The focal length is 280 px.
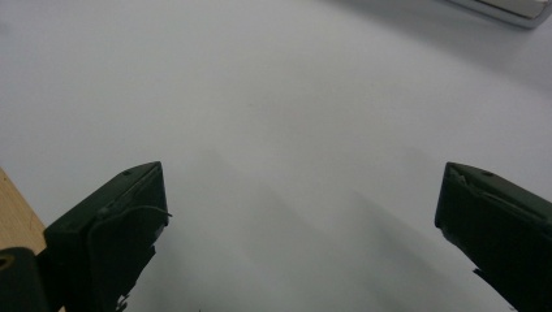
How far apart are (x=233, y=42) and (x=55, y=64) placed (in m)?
0.118

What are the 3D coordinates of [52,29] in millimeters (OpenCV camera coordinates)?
(-158, -90, 199)

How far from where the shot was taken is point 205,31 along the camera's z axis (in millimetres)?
186

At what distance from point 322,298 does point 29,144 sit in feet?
0.569

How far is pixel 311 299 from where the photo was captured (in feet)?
0.365

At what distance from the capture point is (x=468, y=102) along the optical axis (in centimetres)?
14.6

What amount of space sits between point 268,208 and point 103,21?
7.20 inches

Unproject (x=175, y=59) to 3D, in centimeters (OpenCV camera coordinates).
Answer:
(-6.3, -6.1, 17.7)

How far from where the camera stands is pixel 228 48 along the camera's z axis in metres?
0.178

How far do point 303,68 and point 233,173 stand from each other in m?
0.075

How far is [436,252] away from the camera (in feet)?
0.379

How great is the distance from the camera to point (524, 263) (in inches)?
2.42

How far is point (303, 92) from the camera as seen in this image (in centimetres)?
15.7

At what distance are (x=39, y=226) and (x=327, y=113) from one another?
152mm

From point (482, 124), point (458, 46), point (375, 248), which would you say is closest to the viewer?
point (375, 248)

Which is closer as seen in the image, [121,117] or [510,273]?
[510,273]

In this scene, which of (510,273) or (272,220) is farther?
(272,220)

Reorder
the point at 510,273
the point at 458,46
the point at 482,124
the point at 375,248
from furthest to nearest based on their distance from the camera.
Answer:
the point at 458,46, the point at 482,124, the point at 375,248, the point at 510,273

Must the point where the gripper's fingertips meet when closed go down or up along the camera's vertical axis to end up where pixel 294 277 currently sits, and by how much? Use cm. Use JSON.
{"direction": "down", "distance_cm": 4.3}

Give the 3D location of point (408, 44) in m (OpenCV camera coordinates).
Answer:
(0.079, -0.066, 0.167)

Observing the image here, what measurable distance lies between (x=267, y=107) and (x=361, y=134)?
5.2 cm

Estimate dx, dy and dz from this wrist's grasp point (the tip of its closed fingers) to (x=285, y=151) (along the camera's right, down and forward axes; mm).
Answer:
(-4, -9, 30)

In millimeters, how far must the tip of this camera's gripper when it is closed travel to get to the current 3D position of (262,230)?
33

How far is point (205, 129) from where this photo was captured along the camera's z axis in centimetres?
15.2

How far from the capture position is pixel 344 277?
0.374 feet

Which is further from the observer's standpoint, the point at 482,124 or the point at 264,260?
the point at 482,124

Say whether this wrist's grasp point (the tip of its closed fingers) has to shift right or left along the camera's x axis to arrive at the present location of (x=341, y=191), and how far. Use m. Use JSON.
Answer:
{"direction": "right", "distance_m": 0.022}
